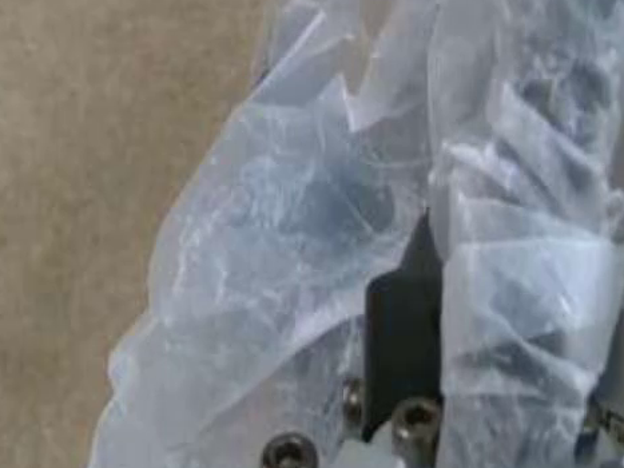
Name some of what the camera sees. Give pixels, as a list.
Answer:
- rim bag (537, 114)

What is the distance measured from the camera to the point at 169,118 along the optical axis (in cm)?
44.8

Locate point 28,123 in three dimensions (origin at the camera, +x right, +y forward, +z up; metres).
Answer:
(-0.182, 0.447, 0.053)

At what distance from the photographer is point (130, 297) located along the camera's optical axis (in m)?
0.414

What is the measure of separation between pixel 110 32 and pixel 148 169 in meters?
0.084

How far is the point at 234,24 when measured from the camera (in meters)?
0.469

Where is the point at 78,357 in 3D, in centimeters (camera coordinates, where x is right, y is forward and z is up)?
(-13.8, 40.4, -5.6)

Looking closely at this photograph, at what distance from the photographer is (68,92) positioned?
45.3 centimetres

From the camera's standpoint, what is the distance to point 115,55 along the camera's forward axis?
461mm

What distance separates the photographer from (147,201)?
0.430m

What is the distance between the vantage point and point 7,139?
44.3cm

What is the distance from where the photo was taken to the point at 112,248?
1.386ft
